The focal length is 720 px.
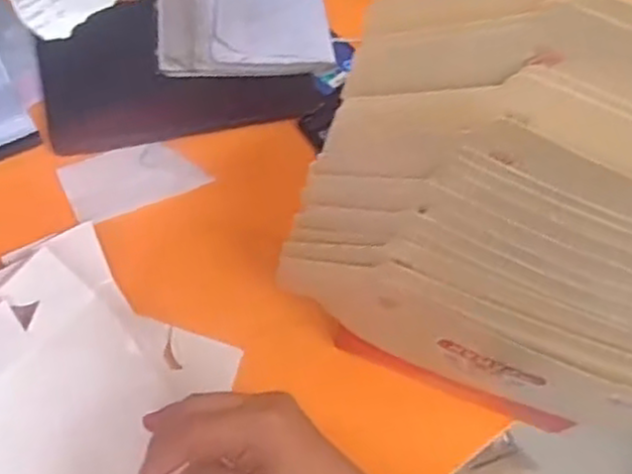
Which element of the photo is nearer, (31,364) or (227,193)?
(31,364)

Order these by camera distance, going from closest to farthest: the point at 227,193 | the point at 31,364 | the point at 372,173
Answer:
the point at 372,173 < the point at 31,364 < the point at 227,193

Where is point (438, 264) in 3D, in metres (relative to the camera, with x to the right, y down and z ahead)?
(0.062, 0.013, 0.396)

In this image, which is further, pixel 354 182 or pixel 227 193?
pixel 227 193

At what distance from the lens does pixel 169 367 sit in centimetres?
55.3

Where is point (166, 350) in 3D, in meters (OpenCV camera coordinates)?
(-0.118, 0.087, 0.557)

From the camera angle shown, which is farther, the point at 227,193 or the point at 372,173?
the point at 227,193

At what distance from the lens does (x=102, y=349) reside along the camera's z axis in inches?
20.81

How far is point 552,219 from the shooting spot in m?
0.34

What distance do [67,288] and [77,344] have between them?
0.138 ft

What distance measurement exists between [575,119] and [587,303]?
4.31 inches

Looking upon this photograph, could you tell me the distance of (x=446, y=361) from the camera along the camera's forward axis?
1.594ft

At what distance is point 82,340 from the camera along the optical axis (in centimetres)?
52.4

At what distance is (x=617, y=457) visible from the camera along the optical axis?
4.626ft

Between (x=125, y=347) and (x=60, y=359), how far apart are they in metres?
0.05

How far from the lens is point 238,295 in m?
0.68

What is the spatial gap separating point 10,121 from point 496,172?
1.527ft

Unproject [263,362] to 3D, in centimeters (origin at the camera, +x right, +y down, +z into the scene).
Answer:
(-5.4, 11.7, 69.5)

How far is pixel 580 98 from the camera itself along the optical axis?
0.975 ft

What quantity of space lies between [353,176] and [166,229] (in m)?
0.30

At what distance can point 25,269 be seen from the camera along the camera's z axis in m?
0.50

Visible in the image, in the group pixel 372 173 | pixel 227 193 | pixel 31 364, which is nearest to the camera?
pixel 372 173

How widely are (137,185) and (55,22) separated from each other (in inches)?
10.25
